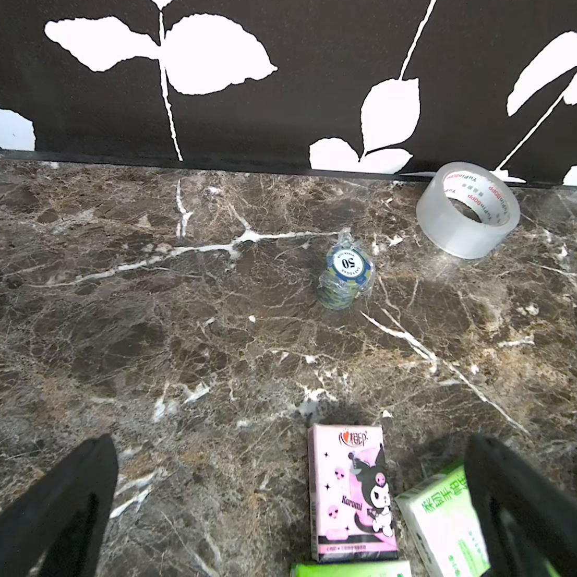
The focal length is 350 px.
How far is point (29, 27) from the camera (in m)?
0.298
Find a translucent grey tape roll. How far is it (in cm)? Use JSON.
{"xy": [463, 182], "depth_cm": 42.2}
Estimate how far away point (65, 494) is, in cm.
7.4
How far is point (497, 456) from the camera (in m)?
0.084
